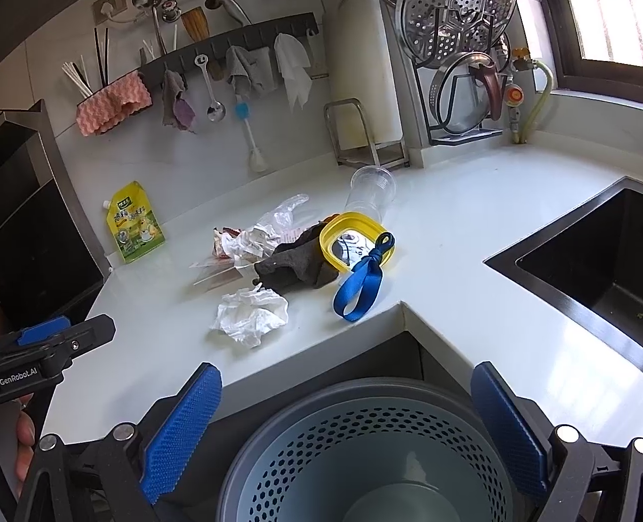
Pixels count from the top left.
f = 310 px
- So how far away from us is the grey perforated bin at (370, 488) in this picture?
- 368 mm, roughly.
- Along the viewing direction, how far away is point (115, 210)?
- Close to 646 mm.
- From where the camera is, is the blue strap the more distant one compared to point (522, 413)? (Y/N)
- Y.
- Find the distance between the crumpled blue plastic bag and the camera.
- I don't see the crumpled blue plastic bag anywhere in the frame.
